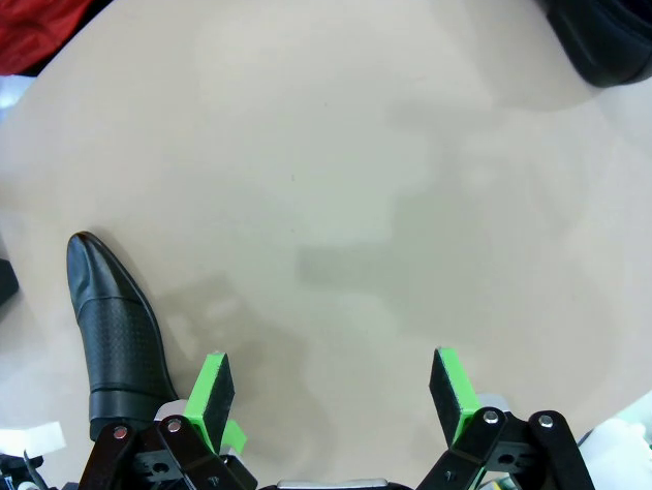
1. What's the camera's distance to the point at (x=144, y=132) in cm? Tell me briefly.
The point at (x=144, y=132) appears at a camera distance of 29cm.
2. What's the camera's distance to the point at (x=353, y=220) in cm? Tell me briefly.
The point at (x=353, y=220) appears at a camera distance of 27cm.
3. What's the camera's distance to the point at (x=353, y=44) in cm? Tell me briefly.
The point at (x=353, y=44) appears at a camera distance of 25cm.
